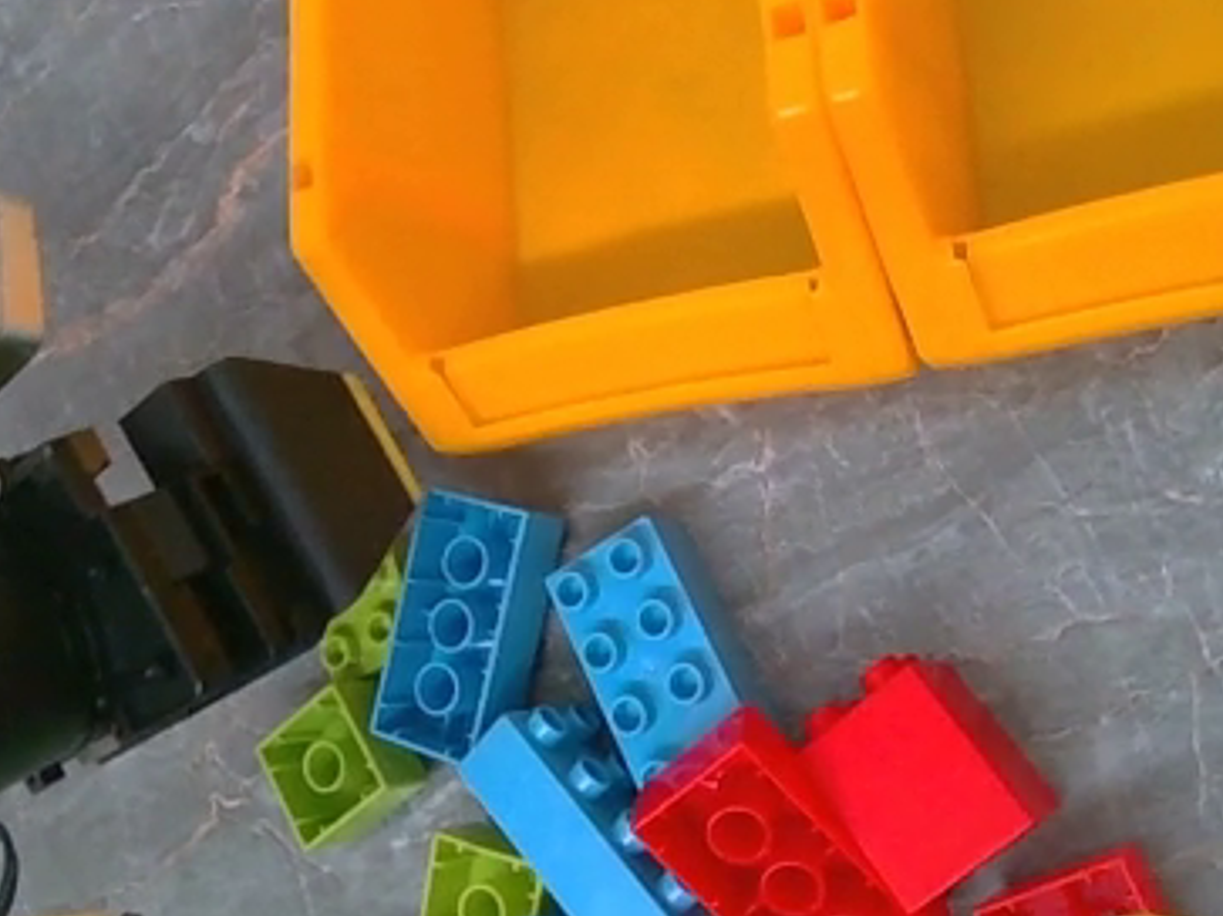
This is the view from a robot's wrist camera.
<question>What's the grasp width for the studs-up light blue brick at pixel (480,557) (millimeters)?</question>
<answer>Probably around 38 millimeters.</answer>
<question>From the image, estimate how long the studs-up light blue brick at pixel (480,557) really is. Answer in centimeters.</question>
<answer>Around 6.5 centimeters long.</answer>
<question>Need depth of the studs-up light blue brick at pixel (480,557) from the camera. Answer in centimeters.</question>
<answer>Somewhere near 33.1 centimeters.</answer>
